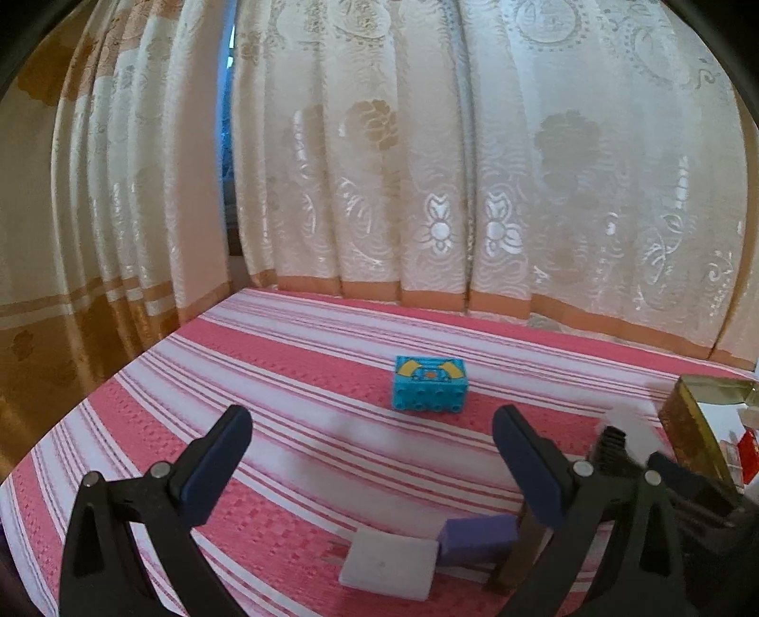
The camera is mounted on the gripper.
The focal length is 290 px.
Input: Depth-wise, the purple block located at column 476, row 538 or the blue toy brick located at column 429, row 383: which comes first?
Output: purple block
Input: What does the blue toy brick located at column 429, row 383 measure across? (Unit: m) Leave out the unit.
Output: 0.064
Input: Report the point-to-point distance between the bench located at column 293, row 360 and the white flat block located at column 386, row 567. (Unit: m) Leave out the unit.
Output: 0.237
Input: How far is the bench located at column 293, row 360 from where the picture was taken? (Unit: m) Leave out the unit.
Output: 0.311
